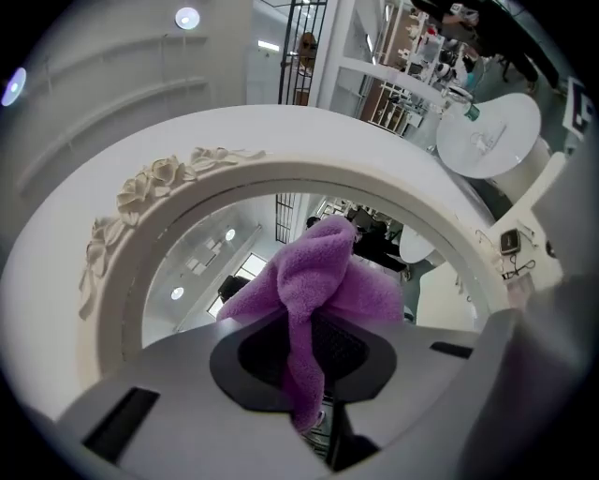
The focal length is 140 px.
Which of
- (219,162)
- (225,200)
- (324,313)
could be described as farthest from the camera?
(225,200)

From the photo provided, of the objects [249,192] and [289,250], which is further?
[249,192]

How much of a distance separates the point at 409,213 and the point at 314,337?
0.270 meters

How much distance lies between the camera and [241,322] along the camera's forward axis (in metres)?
0.073

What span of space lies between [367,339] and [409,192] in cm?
25.7

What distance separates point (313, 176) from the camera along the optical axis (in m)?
0.223

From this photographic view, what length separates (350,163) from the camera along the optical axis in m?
0.224

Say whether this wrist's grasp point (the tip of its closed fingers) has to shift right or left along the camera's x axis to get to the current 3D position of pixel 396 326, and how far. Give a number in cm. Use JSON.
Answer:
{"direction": "right", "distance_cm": 4.2}

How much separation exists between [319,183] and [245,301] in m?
0.213

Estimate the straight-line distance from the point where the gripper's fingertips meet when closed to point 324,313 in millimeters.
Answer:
29

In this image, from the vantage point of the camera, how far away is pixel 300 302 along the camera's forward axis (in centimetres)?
8.5

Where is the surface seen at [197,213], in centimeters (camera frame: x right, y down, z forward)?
(-14.3, -3.5, 17.2)

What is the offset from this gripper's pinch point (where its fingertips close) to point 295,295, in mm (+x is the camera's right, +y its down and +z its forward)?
(-10, -17, -23)

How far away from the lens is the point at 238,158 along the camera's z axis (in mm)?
179

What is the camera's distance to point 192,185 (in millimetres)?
144

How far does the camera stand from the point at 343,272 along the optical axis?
0.098m

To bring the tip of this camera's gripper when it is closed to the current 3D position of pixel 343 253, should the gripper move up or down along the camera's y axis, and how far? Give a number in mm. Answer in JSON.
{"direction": "up", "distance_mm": 43}

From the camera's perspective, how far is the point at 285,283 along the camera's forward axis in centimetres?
9.2

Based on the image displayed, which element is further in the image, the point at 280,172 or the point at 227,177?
the point at 280,172

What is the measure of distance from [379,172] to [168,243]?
353 mm

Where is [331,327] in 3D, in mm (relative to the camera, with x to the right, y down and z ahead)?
(19, 50, 71)

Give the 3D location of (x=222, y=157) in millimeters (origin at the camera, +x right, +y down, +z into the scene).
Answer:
(-108, -114, 169)

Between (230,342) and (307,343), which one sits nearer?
(230,342)

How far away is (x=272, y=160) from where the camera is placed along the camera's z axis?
7.53 inches

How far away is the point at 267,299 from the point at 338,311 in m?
0.049

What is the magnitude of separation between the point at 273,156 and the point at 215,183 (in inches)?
3.72

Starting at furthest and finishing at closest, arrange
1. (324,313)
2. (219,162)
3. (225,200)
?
1. (225,200)
2. (219,162)
3. (324,313)
